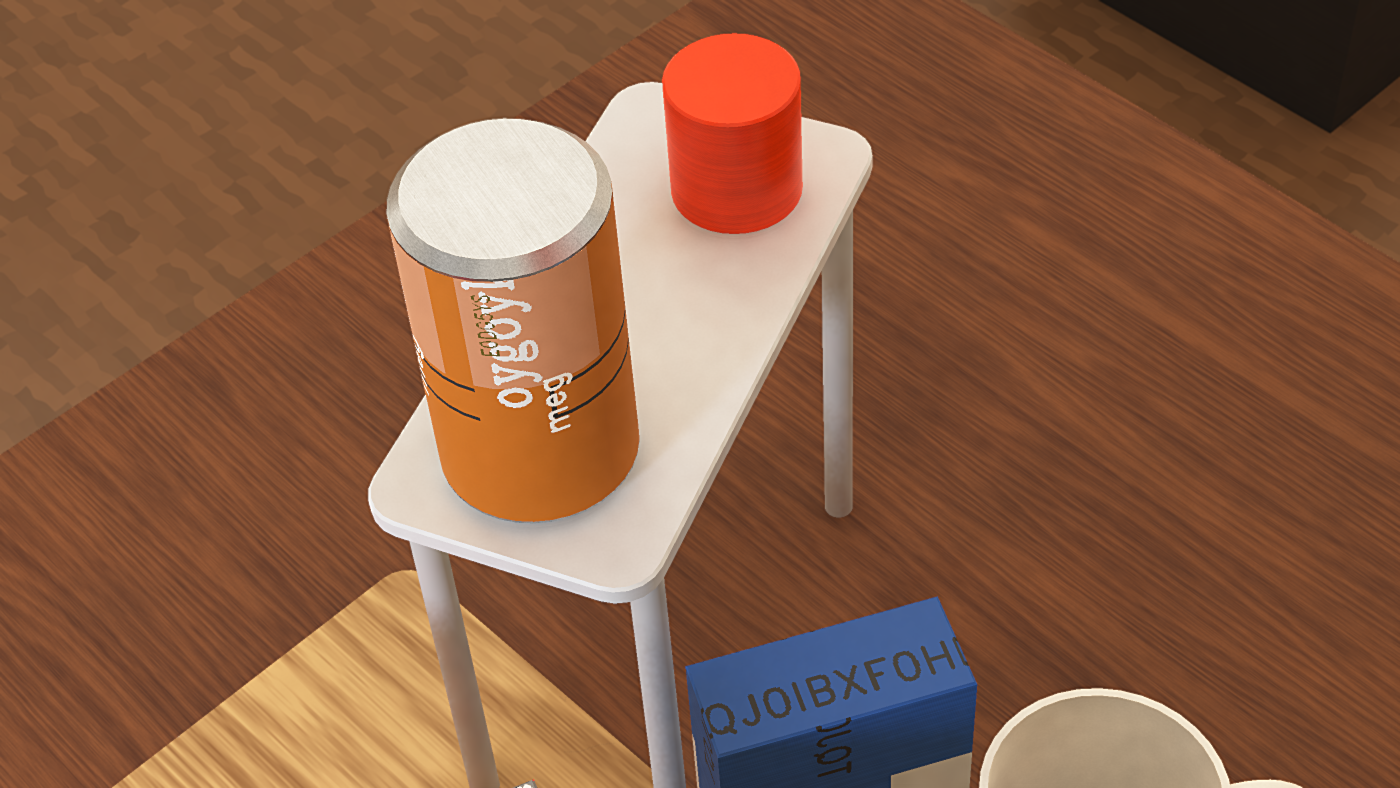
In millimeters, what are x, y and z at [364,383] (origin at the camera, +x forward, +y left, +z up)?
(1051, 154, 5)

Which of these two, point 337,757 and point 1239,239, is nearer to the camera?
point 337,757

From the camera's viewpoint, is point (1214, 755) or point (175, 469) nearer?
point (1214, 755)

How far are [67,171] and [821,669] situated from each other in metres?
1.928

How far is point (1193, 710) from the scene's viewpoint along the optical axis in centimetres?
91.7

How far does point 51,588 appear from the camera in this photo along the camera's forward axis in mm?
984

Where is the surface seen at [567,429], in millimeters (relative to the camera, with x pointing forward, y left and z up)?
(703, 41, -11)

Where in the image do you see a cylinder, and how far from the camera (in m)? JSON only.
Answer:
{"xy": [734, 132], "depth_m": 0.779}

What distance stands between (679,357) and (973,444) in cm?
26.4

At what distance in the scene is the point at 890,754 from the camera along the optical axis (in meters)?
0.739

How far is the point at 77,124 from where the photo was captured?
2.532 meters

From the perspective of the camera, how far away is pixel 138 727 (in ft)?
3.072

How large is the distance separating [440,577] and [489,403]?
12.4cm

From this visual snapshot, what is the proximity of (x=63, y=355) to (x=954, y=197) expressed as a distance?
142.3 cm

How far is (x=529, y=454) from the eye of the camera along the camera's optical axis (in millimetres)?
707

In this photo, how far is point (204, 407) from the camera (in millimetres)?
1047

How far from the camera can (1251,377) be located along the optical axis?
1027mm

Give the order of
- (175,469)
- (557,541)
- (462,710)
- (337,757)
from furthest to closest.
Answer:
(175,469) > (337,757) > (462,710) > (557,541)
